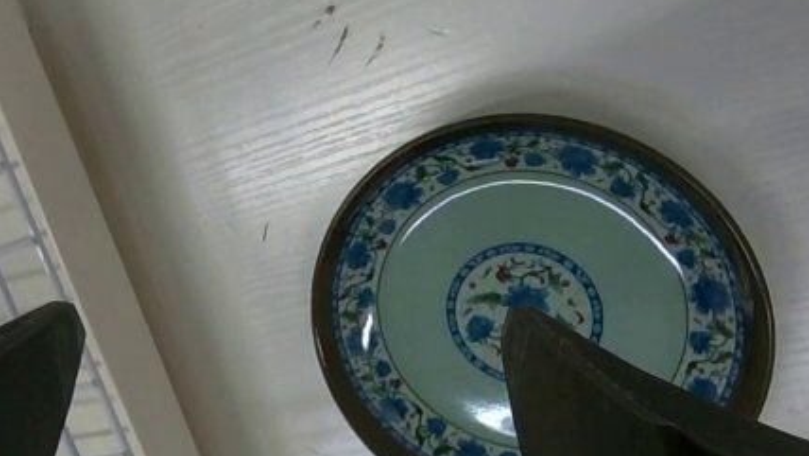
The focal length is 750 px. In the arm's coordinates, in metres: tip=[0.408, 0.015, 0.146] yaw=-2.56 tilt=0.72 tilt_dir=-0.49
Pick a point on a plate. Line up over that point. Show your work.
Plate: at (496, 214)
Spot straight below the gripper: (442, 199)
Gap right in the image ≈ 0.018 m
Gap up in the image ≈ -0.005 m
Image right, in the arm's axes = (cos(yaw), sin(yaw)) = (cos(-2.56), sin(-2.56)) = (-0.836, -0.549)
Image up, in the arm's axes = (-sin(yaw), cos(yaw)) = (0.549, -0.836)
Move = gap right × image right + gap up × image up = 0.018 × (-0.836, -0.549) + (-0.005) × (0.549, -0.836) = (-0.018, -0.006) m
Target = tip + move = (0.408, 0.015) + (-0.018, -0.006) = (0.390, 0.009) m
Distance to move = √((-0.018)² + (-0.006)²) = 0.019 m
Lined up before the move (within 0.02 m)? 0.019 < 0.02, so yes
